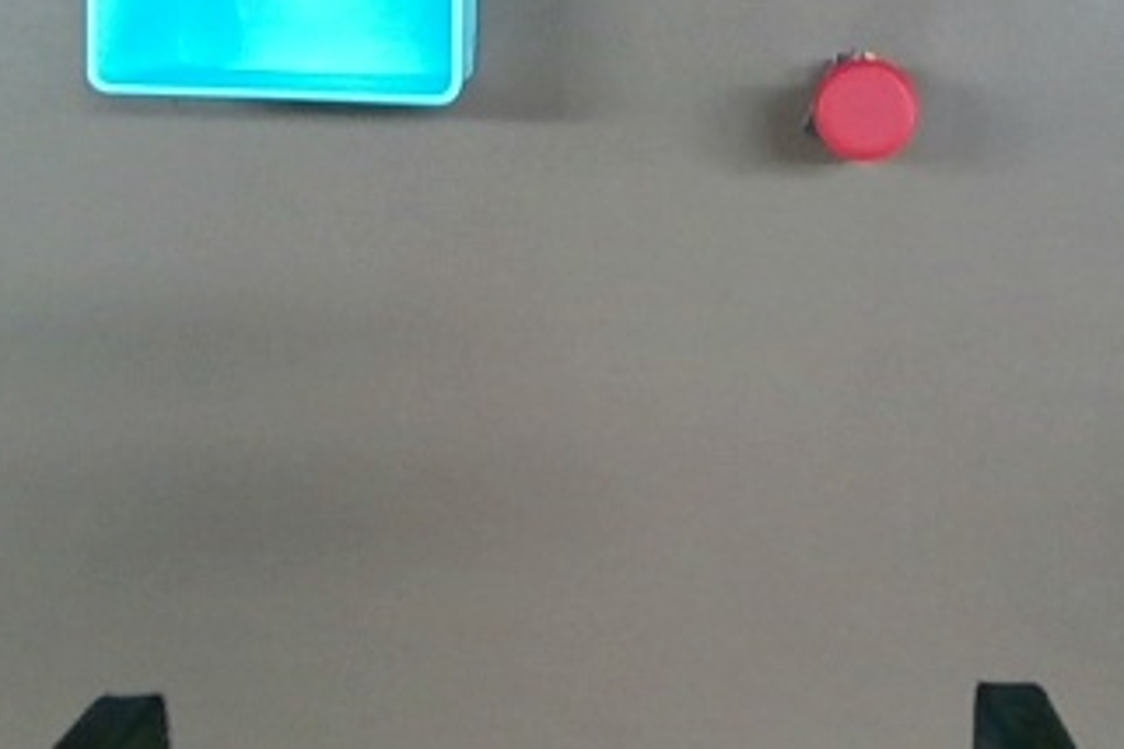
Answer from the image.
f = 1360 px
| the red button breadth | 38 millimeters |
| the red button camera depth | 503 millimeters |
